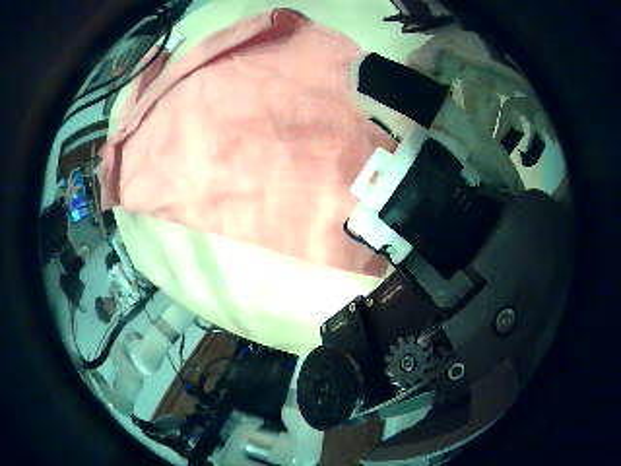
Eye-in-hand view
Along the camera's viewing axis, the surface at (297, 206) is 12.1 cm out.
Measured from the camera, the surface at (299, 109) is 8.8 cm away.
In the comparison between the surface at (280, 259) and the surface at (179, 237), the closer to the camera is the surface at (280, 259).
The surface at (323, 156) is at a depth of 10.0 cm.
Measured from the camera, the surface at (290, 166) is 10.8 cm away.
The distance of the surface at (290, 166) from the surface at (280, 259) is about 9.1 cm.
